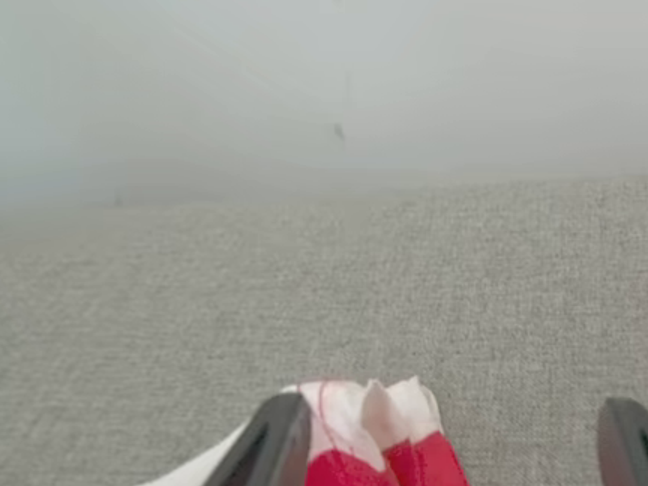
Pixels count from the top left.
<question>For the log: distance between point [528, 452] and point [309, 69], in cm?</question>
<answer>That's roughly 33.3 centimetres.</answer>
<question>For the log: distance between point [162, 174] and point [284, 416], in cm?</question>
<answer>That's roughly 46.8 centimetres.</answer>
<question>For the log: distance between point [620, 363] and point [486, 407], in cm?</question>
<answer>That's roughly 3.6 centimetres.</answer>
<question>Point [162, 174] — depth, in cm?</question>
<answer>The camera is 54.8 centimetres from point [162, 174].</answer>
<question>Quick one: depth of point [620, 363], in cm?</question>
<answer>Roughly 17.5 centimetres.</answer>
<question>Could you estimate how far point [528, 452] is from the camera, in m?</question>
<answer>Close to 0.163 metres.</answer>
